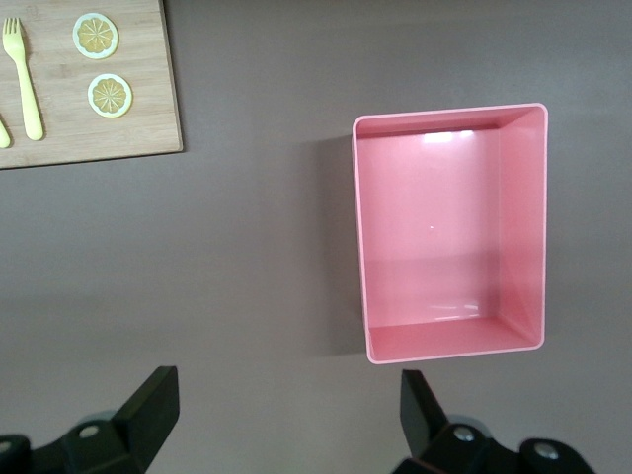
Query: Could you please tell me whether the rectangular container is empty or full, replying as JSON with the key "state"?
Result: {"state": "empty"}
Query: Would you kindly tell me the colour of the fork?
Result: Pale yellow
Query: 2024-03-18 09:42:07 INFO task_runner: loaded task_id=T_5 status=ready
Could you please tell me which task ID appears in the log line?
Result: T_5
Query: Of the point at (454, 441) and the point at (87, 38), which lies nearer to the camera?
Result: the point at (454, 441)
Query: Between the board located at (100, 132) and the point at (266, 425), which is at greater depth?
Result: the point at (266, 425)
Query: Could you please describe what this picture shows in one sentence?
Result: A pink rectangular bin sits on a grey surface near a wooden board with yellow utensils and two citrus slices, with black gripper parts visible at the bottom edge.
